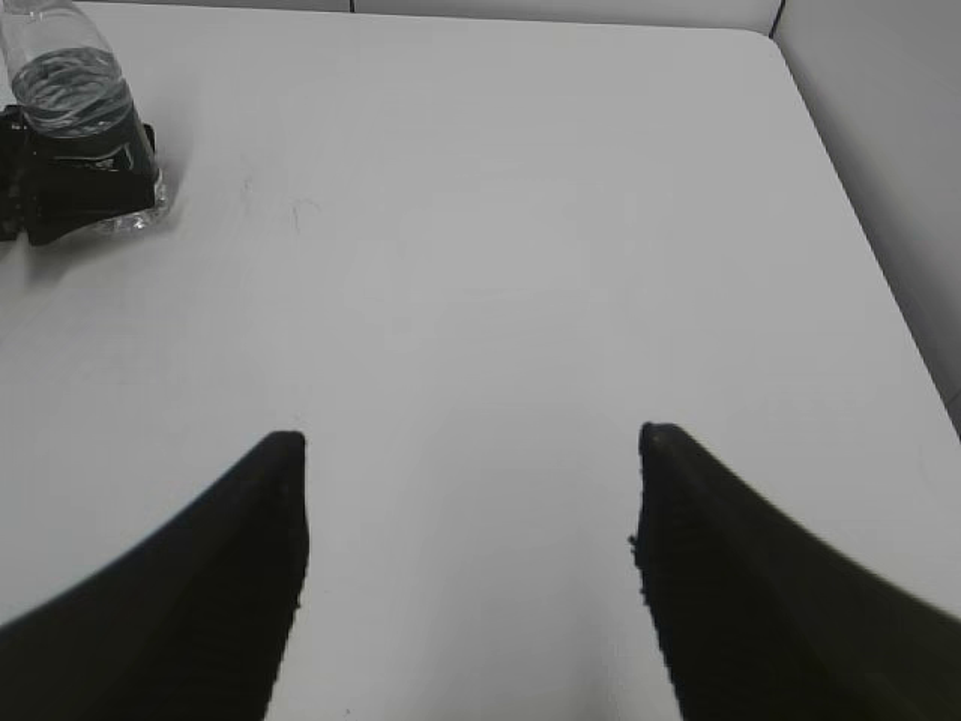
fingertips to the bottle located at (72, 84) (cm):
left by 22, then up by 3, then forward by 34
